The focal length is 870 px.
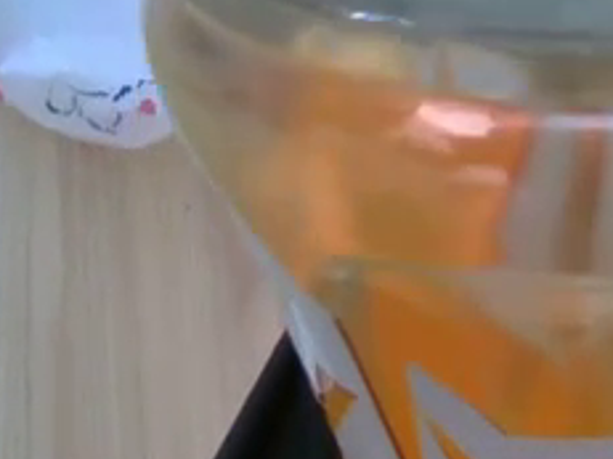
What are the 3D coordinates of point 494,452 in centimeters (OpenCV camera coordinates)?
(1.6, 1.9, 7.1)

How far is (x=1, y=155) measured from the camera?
0.30 m

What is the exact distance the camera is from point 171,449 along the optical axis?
32.9cm

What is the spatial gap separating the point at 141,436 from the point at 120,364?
2.6 cm

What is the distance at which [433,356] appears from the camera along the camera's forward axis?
0.07 metres

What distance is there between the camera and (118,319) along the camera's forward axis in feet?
1.08

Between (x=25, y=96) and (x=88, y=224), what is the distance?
5.1 centimetres

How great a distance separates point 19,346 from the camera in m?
0.27

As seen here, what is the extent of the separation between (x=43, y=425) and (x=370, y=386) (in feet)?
0.70

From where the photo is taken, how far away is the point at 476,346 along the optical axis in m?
0.07

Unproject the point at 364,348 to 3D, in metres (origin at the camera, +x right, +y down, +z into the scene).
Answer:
(0.005, 0.010, 0.073)

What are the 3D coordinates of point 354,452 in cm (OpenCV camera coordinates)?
(0.4, 2.1, 8.1)

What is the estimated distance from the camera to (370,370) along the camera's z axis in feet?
0.24

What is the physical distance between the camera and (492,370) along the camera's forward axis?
0.07 m

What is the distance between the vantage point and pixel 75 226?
32.4 cm

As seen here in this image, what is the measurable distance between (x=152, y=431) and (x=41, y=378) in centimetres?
5.9
